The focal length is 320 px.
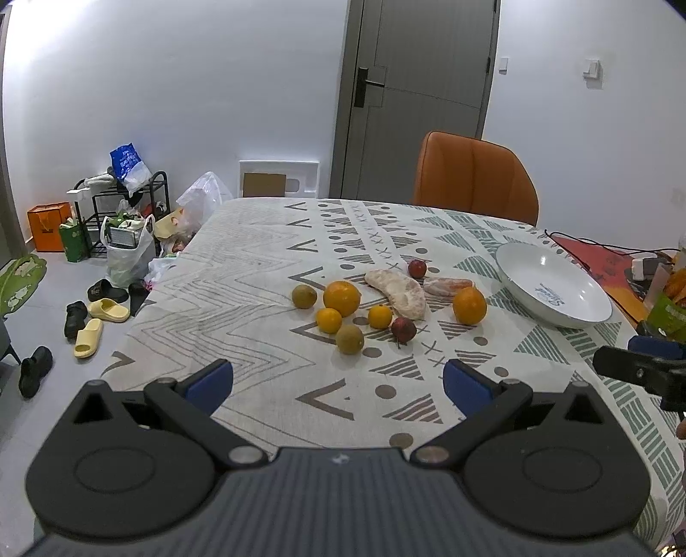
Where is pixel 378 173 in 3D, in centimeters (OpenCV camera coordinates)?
(22.3, -65.3, 177.1)

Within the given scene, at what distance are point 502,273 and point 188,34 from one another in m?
1.89

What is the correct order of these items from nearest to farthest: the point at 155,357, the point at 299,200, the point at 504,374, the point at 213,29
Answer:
the point at 155,357 < the point at 504,374 < the point at 299,200 < the point at 213,29

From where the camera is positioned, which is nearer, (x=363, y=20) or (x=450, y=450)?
(x=450, y=450)

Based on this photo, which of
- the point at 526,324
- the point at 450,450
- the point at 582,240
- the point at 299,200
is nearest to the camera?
the point at 450,450

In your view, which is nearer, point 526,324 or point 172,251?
point 526,324

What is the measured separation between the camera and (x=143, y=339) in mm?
261

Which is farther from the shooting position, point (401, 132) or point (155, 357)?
point (401, 132)

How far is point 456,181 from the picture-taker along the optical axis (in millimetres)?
874

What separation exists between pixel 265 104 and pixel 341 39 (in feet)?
1.83

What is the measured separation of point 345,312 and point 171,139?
70.07 inches

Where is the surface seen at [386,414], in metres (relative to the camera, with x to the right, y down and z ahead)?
(0.036, 0.100, 0.234)

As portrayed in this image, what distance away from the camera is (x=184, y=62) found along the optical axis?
128.2cm

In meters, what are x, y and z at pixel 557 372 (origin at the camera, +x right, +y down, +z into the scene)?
(0.238, 0.094, 0.281)

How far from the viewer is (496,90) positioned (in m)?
1.44

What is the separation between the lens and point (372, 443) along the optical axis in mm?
210

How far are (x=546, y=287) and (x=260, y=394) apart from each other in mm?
436

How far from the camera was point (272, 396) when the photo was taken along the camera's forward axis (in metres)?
0.23

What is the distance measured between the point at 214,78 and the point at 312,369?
1.76 m

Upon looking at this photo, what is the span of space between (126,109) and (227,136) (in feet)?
2.28

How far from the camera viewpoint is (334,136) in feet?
5.35

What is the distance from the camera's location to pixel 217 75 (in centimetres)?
136.2

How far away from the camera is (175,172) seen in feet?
5.34
